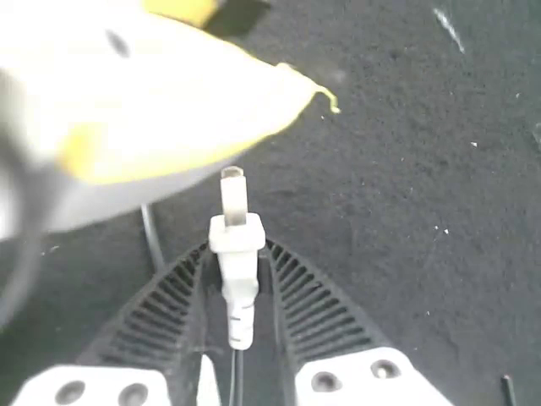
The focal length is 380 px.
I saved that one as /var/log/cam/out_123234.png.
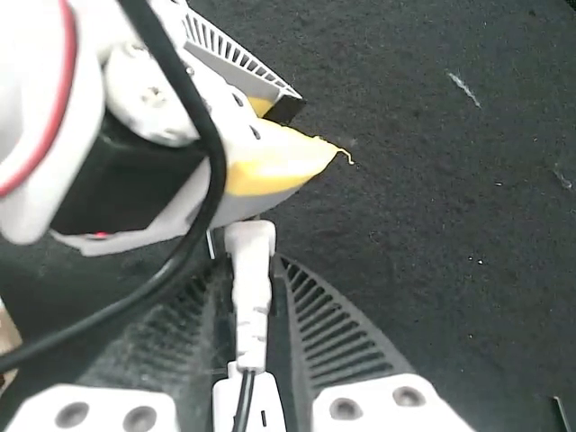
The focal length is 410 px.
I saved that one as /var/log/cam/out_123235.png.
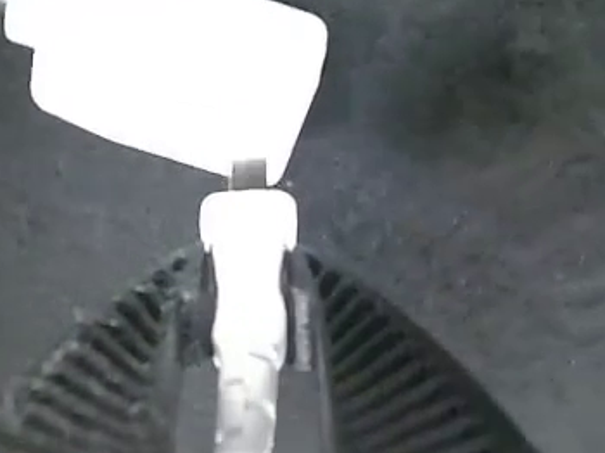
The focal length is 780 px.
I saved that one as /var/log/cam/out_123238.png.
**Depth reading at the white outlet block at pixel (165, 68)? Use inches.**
5.4

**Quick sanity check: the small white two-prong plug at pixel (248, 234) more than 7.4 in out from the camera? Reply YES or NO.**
NO

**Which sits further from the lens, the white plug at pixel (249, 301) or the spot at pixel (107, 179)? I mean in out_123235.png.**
white plug at pixel (249, 301)

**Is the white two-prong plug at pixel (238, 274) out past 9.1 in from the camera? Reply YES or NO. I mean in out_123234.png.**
NO

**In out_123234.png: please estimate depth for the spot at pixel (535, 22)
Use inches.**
10.9

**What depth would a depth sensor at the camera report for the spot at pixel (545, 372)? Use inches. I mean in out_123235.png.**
8.9

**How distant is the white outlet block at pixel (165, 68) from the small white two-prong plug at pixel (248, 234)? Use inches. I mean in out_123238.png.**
1.3

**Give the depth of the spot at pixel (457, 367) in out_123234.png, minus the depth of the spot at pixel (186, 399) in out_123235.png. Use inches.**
4.6

